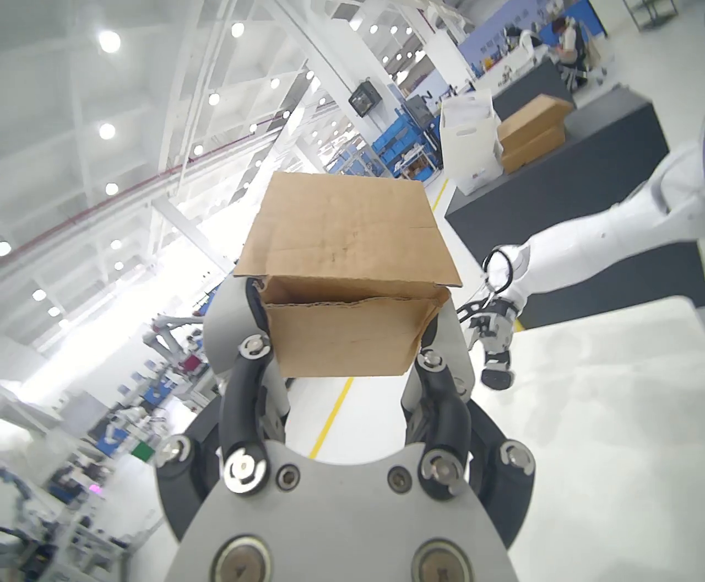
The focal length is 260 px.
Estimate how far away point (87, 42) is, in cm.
352.5
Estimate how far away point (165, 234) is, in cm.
681.2
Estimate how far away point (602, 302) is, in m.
1.117
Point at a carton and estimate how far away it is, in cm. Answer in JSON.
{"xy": [342, 264], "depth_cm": 9.5}
